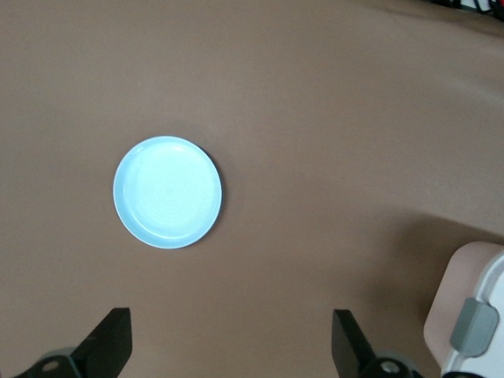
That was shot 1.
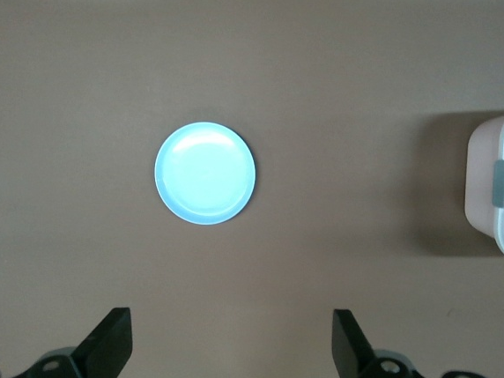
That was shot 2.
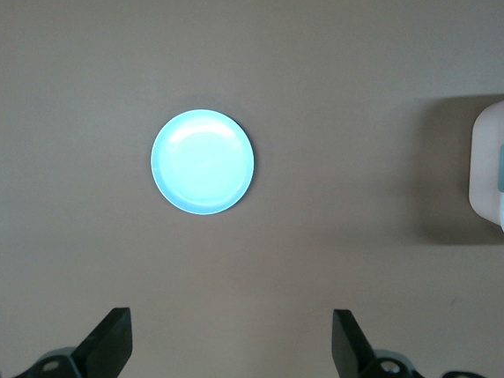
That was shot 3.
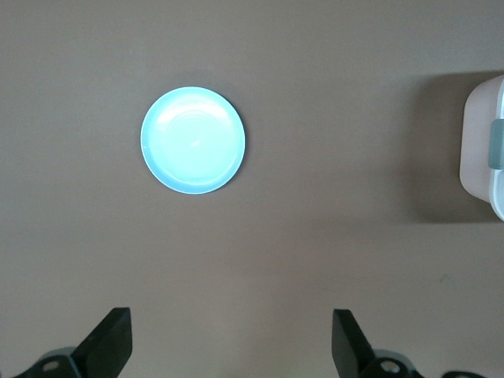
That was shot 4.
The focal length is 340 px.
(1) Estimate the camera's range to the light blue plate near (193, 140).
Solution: Looks like 0.607 m.
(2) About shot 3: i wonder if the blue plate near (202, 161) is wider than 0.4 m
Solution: no
